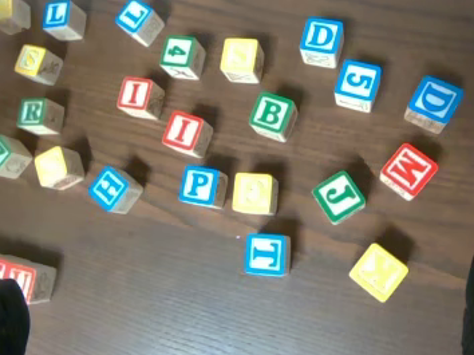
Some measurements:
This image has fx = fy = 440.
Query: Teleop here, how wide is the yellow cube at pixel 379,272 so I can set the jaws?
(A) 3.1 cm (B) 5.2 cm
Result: A
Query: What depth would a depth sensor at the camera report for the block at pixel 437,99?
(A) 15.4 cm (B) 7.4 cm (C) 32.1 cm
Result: C
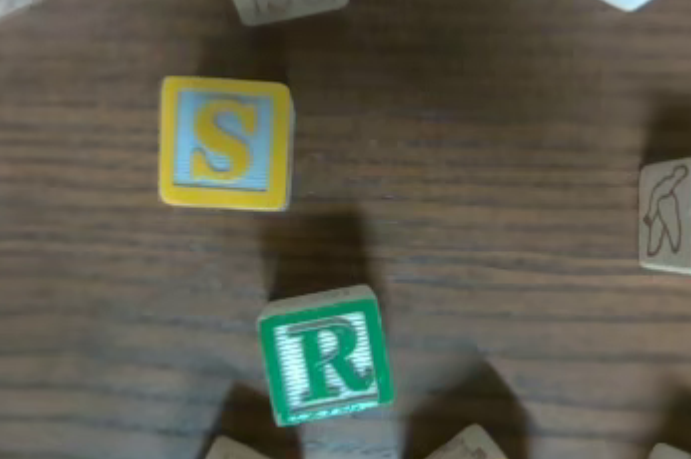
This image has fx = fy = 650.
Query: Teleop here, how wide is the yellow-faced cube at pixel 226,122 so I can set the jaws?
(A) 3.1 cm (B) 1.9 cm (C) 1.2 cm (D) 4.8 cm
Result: A
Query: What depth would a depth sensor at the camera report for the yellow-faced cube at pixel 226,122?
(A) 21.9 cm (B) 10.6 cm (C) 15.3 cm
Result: C
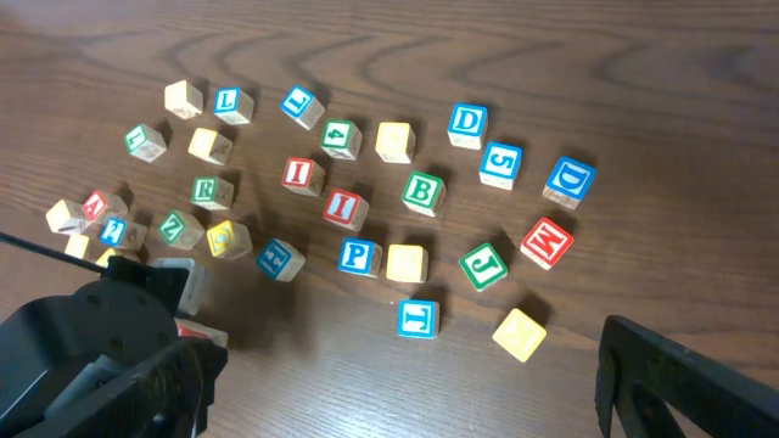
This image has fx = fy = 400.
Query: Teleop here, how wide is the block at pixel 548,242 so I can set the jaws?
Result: 3.0 cm
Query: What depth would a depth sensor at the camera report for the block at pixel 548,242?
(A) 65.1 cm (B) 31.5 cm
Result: B
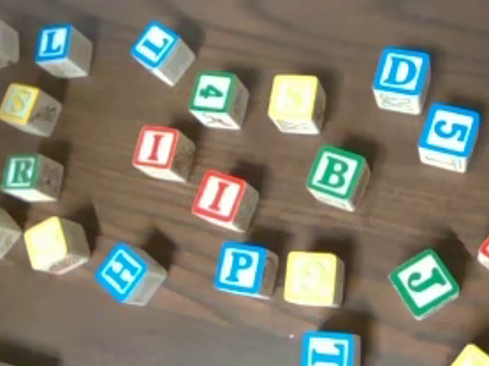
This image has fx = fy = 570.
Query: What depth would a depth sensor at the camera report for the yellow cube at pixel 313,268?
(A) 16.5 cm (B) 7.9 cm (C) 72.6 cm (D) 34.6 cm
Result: D
